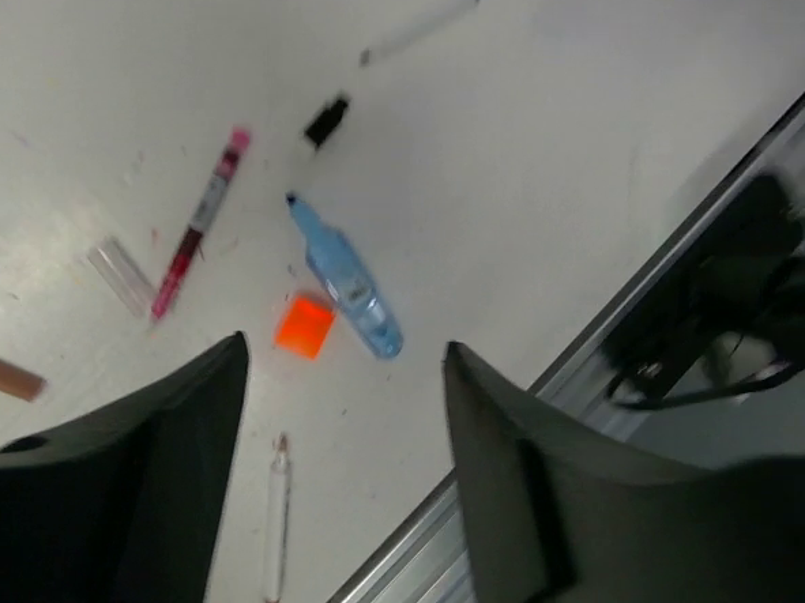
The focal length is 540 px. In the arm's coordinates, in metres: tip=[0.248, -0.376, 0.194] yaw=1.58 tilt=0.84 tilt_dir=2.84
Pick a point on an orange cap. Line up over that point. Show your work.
Orange cap: at (304, 327)
Where the gripper would land: (264, 291)
Offset right in the picture ~ 0.022 m
Offset up in the picture ~ -0.021 m
Picture right, in the arm's axes = (cos(yaw), sin(yaw)) = (cos(1.58), sin(1.58)) = (-0.009, 1.000)
Picture up, in the arm's axes = (-sin(yaw), cos(yaw)) = (-1.000, -0.009)
Move = offset right * picture right + offset up * picture up = 0.022 * (-0.009, 1.000) + (-0.021) * (-1.000, -0.009) = (0.021, 0.022) m
New position = tip + move = (0.248, -0.376) + (0.021, 0.022) = (0.269, -0.354) m
Distance to move = sqrt(0.021**2 + 0.022**2) = 0.030 m
Already lined up (within 0.02 m)? 0.030 >= 0.02, so no
